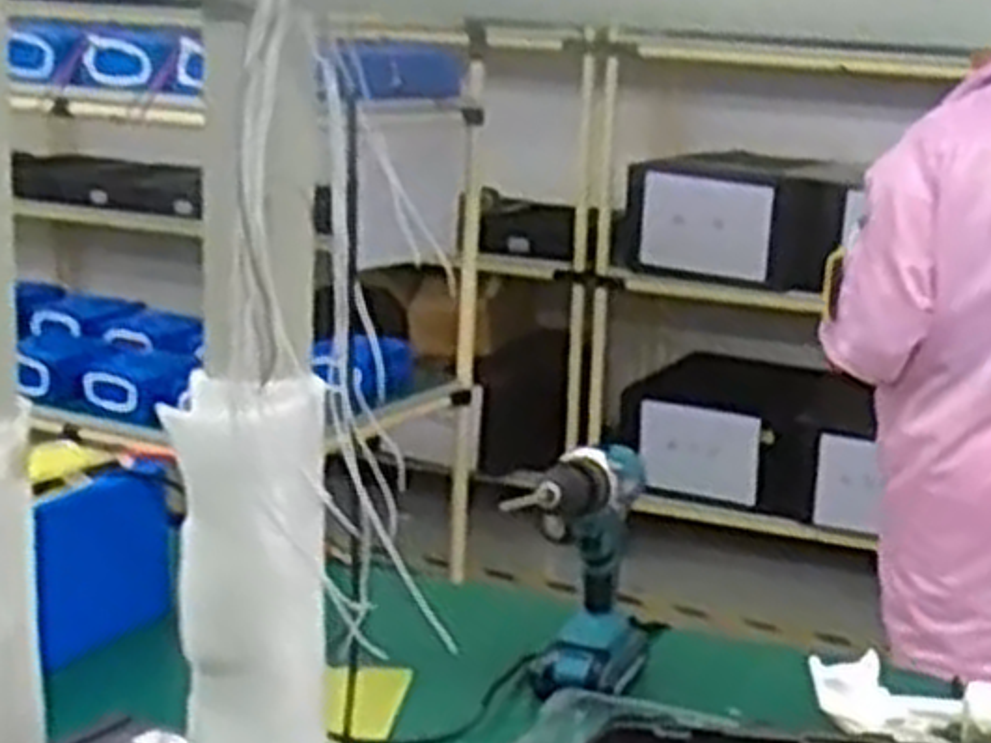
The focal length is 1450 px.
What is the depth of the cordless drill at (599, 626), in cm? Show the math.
Edge pixels: (583, 445), (599, 693)
Physical span ≈ 20.7 cm
Apparent span = √((599 − 583)² + (693 − 445)²) = 249 px
Distance = focal length × physical span / apparent span = 1450 × 20.7 / 249 = 120.5 cm
